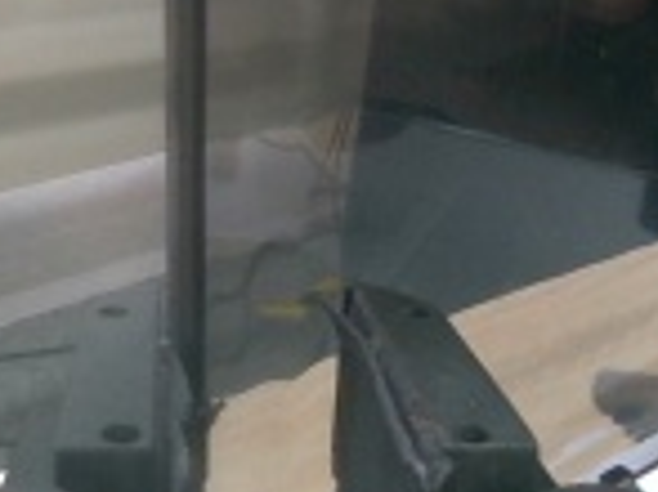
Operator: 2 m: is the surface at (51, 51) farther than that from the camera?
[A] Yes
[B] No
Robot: [B]
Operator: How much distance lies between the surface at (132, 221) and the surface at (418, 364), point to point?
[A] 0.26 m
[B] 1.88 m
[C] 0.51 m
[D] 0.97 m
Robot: [B]
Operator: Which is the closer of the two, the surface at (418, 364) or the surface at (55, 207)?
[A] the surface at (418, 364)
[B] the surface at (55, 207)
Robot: [A]
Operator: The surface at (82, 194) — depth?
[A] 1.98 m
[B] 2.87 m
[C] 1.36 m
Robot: [A]
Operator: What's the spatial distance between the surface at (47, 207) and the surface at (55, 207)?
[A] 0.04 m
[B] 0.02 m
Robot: [B]
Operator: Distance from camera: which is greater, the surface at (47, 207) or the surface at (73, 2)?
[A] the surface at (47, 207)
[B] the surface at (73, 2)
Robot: [A]
